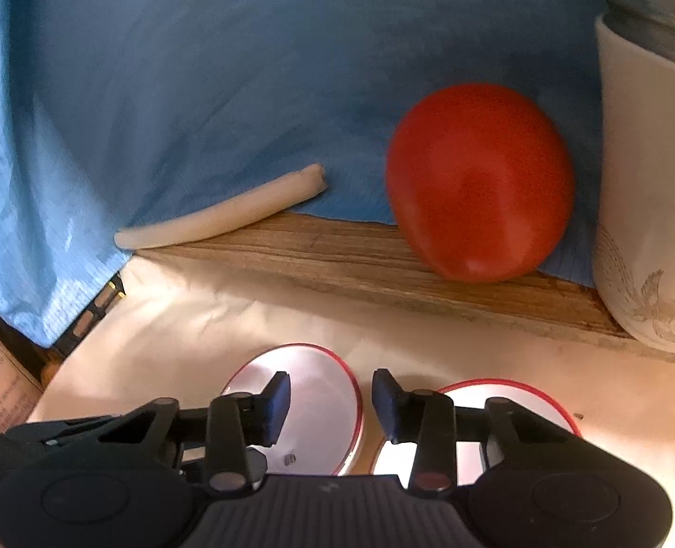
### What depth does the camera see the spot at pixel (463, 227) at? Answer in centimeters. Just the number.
10.7

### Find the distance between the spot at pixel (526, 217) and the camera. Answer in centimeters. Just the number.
9.5

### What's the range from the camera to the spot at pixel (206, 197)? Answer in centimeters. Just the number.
27.0

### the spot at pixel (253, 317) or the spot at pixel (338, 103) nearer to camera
spot at pixel (338, 103)

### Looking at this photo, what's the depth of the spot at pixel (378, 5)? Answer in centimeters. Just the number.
9.8

